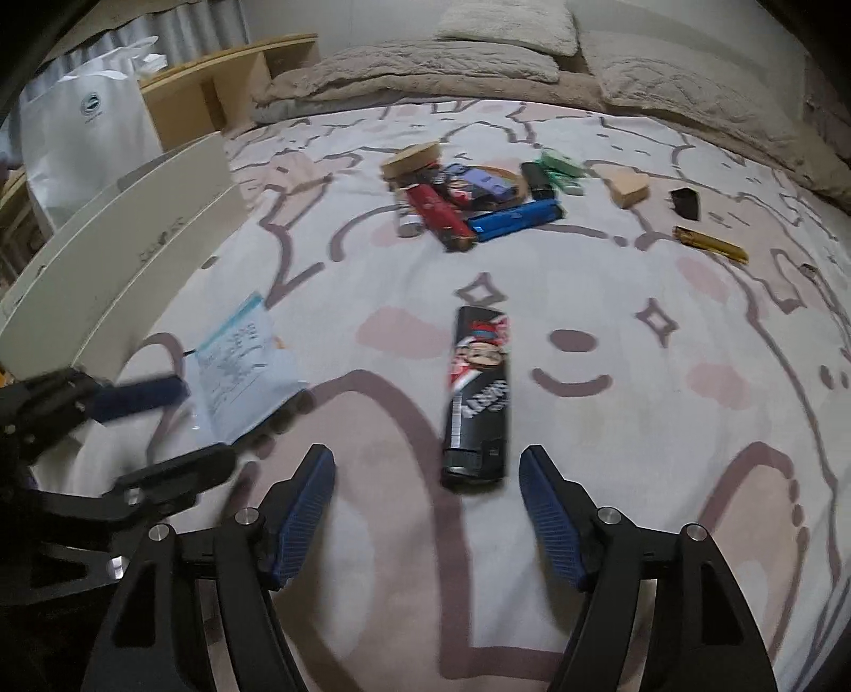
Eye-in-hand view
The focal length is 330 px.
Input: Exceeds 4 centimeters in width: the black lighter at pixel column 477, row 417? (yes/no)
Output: No.
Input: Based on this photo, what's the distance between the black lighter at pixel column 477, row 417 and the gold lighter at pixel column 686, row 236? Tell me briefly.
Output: I'd say 23.3 centimeters.
